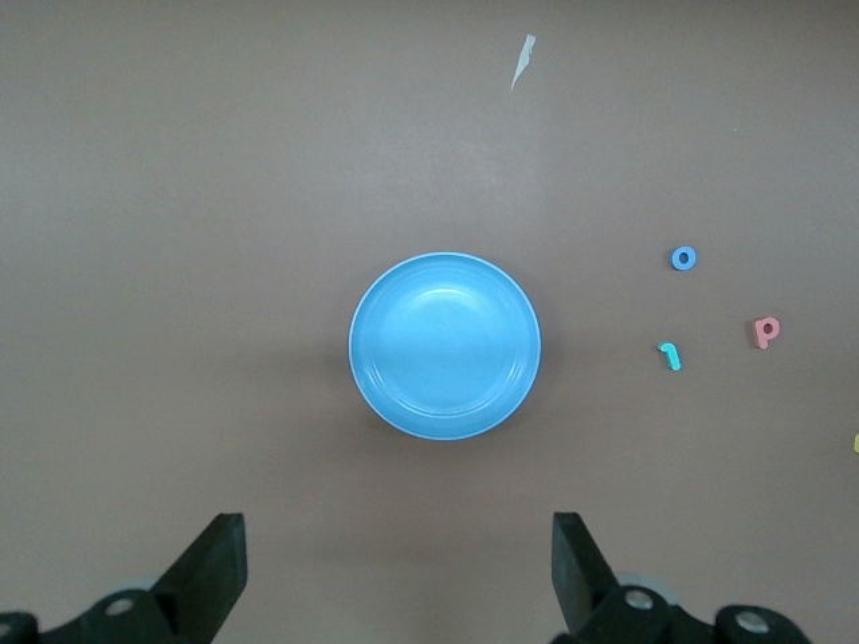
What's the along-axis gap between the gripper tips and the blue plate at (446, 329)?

15.4 inches.

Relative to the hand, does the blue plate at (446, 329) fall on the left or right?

Right.

